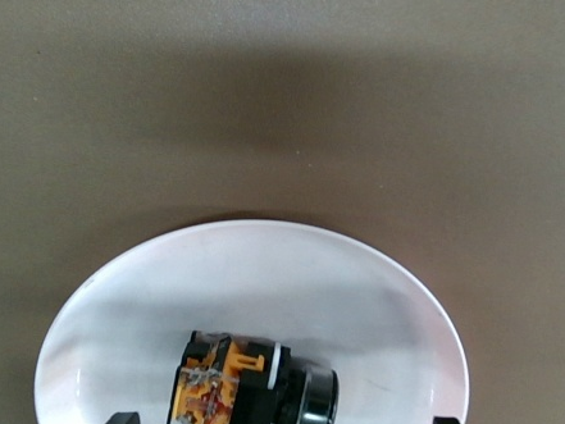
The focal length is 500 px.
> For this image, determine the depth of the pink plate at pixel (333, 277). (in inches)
8.0in or so.
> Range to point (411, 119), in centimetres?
Close to 18.7cm.
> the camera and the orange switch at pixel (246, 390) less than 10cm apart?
no
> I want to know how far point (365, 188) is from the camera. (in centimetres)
19.6cm or so.
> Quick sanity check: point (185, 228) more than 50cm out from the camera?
no
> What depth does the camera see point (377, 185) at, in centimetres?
It's about 19.5cm away.
